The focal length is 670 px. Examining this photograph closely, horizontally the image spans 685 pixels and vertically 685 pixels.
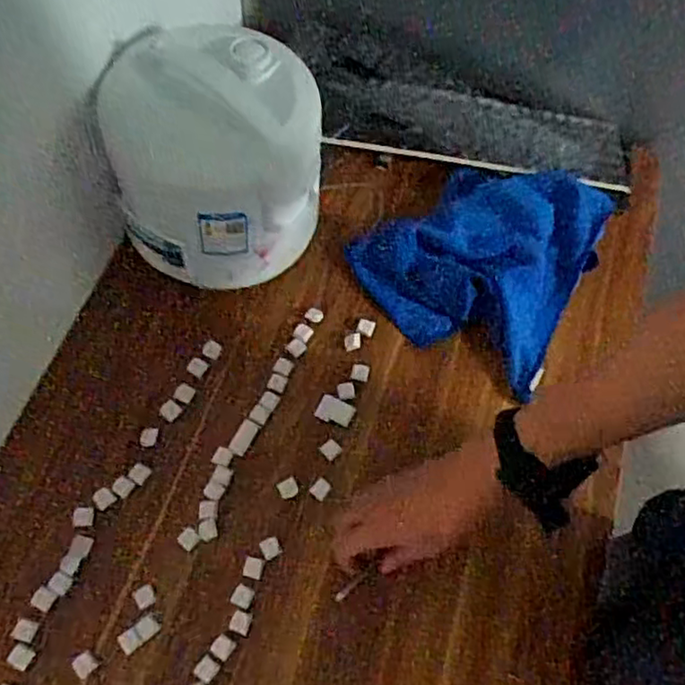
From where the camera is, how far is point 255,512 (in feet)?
2.15

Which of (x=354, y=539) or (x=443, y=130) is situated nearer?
(x=354, y=539)

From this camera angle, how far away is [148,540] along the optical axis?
645 mm

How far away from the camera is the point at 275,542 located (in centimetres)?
64.4

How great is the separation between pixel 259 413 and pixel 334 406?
0.08 m

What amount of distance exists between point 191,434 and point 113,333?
0.449ft

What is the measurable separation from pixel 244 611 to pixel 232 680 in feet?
0.19

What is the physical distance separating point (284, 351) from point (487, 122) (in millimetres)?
436

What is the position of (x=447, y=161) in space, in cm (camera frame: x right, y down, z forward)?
(13.4, -22.9, 85.4)

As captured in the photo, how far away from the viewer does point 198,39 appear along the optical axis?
65.3 centimetres

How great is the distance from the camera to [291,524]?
2.143 ft

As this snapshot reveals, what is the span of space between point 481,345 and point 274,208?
27.6cm

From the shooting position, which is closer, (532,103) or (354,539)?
(354,539)

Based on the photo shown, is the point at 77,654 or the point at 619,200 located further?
the point at 619,200

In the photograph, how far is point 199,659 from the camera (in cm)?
59.4

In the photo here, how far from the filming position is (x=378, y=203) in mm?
876

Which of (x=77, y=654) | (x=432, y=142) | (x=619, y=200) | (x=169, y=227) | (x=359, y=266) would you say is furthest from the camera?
(x=432, y=142)

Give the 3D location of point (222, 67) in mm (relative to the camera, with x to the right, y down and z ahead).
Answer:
(-113, -260, 636)

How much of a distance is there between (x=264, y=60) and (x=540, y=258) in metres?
0.37

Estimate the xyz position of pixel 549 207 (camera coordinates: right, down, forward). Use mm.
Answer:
(245, -160, 797)

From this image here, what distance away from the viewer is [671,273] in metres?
0.83

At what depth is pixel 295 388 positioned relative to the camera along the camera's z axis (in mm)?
722

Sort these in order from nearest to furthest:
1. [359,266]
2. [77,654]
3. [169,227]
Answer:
[77,654] < [169,227] < [359,266]
